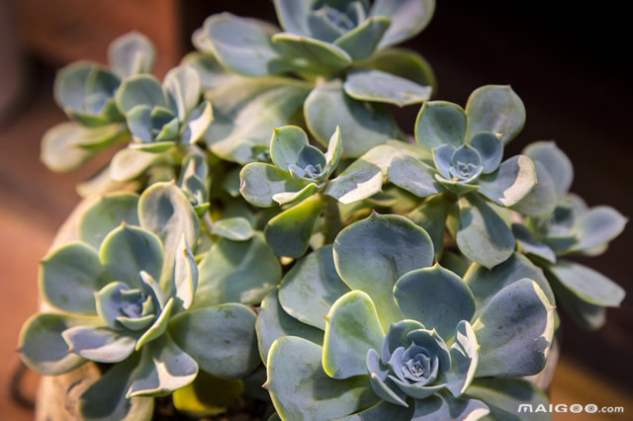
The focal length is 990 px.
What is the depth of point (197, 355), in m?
0.34
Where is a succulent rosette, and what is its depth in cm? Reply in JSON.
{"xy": [570, 239], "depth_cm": 37.8}
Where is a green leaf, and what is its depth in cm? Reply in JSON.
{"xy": [381, 258], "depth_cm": 33.2}
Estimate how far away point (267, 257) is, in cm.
35.7
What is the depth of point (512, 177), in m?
0.34
